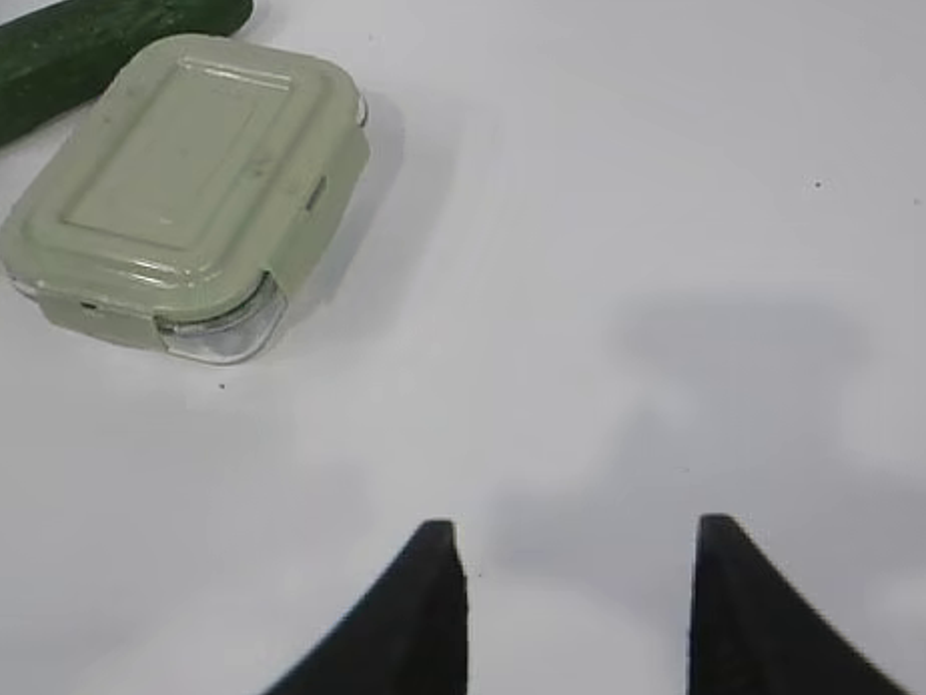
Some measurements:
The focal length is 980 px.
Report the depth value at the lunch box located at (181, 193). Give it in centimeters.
36.9 centimeters
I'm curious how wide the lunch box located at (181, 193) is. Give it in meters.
0.107 meters
